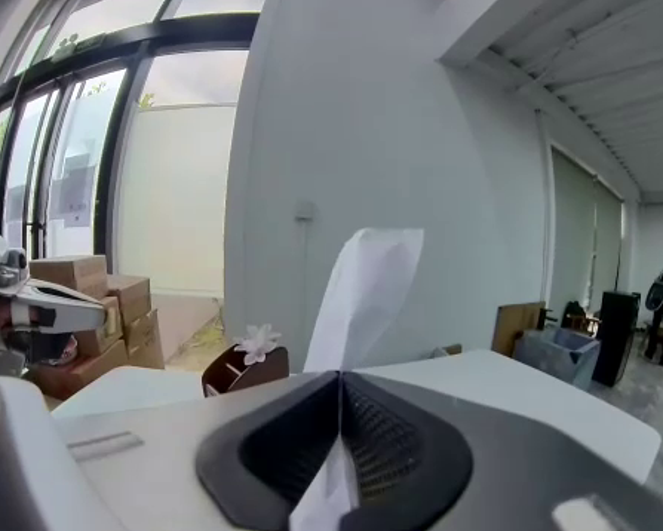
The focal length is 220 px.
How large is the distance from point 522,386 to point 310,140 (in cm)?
124.6

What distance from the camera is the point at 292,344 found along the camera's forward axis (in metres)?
1.089

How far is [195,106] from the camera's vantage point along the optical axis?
116.6 centimetres

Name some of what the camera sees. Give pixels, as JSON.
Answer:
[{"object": "paper", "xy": [359, 294]}]

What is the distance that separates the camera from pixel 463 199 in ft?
3.923

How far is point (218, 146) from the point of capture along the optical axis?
1.223m

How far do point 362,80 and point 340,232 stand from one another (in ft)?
2.833

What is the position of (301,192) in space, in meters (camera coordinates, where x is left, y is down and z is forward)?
(0.142, -0.348, 1.030)

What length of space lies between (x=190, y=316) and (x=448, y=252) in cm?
164.3

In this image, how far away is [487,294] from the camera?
1.297m

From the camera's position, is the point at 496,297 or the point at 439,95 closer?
the point at 439,95

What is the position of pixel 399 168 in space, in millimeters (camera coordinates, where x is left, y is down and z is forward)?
(-360, -519, 1104)

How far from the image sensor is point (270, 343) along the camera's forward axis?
42.0 centimetres

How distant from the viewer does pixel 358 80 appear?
101.1 centimetres

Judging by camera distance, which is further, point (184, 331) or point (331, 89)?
point (184, 331)

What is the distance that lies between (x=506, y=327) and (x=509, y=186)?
1.018m

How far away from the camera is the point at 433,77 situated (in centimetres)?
108.5

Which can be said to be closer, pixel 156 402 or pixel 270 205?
pixel 156 402
